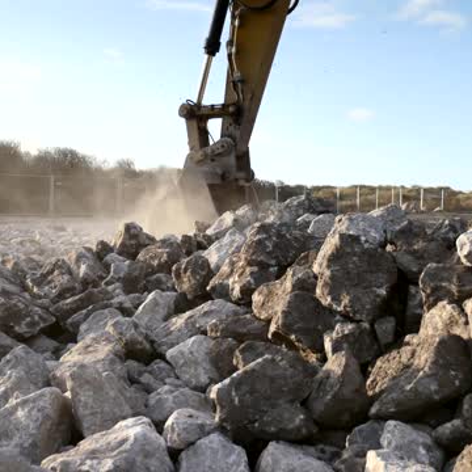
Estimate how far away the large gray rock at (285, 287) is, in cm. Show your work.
Edge pixels: (252, 310), (314, 274)
Actual size ≈ 32.8 cm
Size in the image = √((314 − 252)² + (310 − 274)²) = 72 px
Focal length ≈ 790 px
Depth = focal length × actual size / size in the image = 790 × 32.8 / 72 = 359.9 cm
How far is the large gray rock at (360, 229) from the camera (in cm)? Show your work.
Edge pixels: (332, 226), (386, 238)
Actual size ≈ 27.5 cm
Size in the image = √((386 − 332)² + (238 − 226)²) = 55 px
Depth = focal length × actual size / size in the image = 790 × 27.5 / 55 = 395.0 cm
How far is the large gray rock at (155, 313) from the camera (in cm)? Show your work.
Edge pixels: (140, 327), (177, 293)
Actual size ≈ 26.7 cm
Size in the image = √((177 − 140)² + (327 − 293)²) = 50 px
Depth = focal length × actual size / size in the image = 790 × 26.7 / 50 = 421.9 cm
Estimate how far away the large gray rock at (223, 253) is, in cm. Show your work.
Edge pixels: (244, 232), (211, 268)
Actual size ≈ 28.8 cm
Size in the image = √((244 − 211)² + (268 − 232)²) = 49 px
Depth = focal length × actual size / size in the image = 790 × 28.8 / 49 = 464.3 cm
